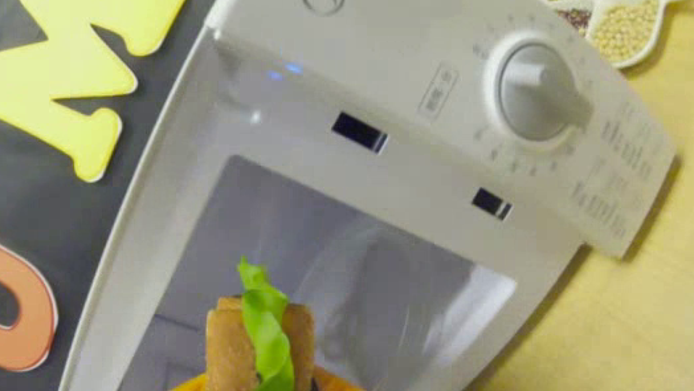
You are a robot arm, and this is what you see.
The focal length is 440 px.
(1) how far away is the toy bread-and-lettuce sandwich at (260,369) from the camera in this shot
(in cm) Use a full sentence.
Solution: From where the picture was taken, the toy bread-and-lettuce sandwich at (260,369) is about 11.0cm away.
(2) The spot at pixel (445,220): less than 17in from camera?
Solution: Yes.
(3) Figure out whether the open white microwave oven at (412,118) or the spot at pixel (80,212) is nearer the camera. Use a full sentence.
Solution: In this photo, of the spot at pixel (80,212) and the open white microwave oven at (412,118), the one closer to the camera is the open white microwave oven at (412,118).
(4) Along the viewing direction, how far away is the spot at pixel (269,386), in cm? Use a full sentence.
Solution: The estimated depth of the spot at pixel (269,386) from the camera is 10.6cm.
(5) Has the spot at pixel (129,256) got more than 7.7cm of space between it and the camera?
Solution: Yes.
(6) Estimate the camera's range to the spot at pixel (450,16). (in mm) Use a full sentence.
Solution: The spot at pixel (450,16) has a depth from the camera of 135mm.
